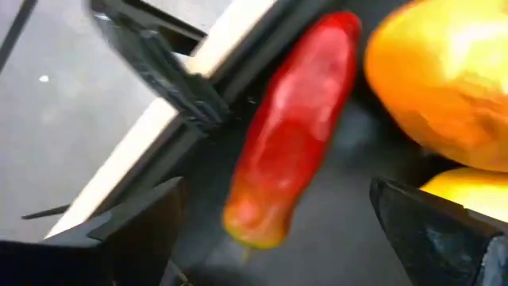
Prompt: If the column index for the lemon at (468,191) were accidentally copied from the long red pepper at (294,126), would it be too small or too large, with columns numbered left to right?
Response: too small

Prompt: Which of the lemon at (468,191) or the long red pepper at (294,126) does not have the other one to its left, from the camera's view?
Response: the long red pepper

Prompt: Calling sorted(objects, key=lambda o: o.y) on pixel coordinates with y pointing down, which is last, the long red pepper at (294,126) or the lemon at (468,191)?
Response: the lemon

